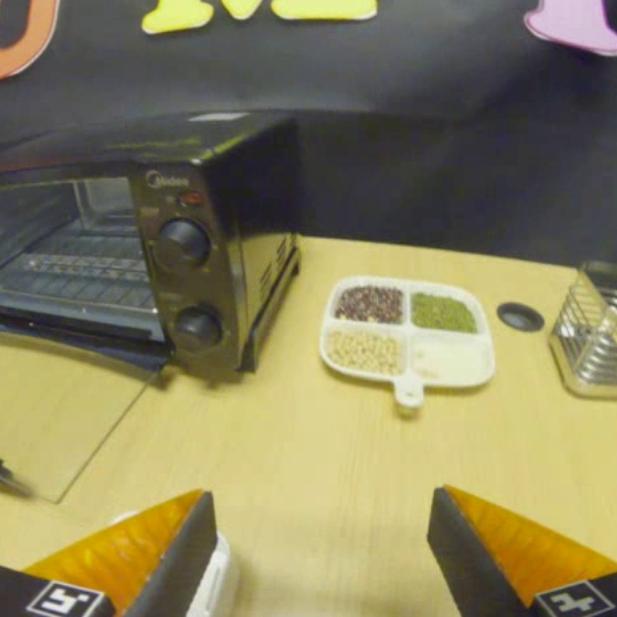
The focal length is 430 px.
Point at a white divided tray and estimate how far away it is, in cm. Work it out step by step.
Location: (442, 356)
Edges: (320, 334), (492, 353)
Apparent size = √((492 − 320)² + (353 − 334)²) = 173 px
Real size ≈ 15.7 cm
Distance = focal length × real size / apparent size = 430 × 15.7 / 173 = 39.0 cm
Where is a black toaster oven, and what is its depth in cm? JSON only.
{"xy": [112, 234], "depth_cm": 47.5}
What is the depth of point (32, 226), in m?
0.423
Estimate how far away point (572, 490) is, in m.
0.258
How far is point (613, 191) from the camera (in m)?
0.544
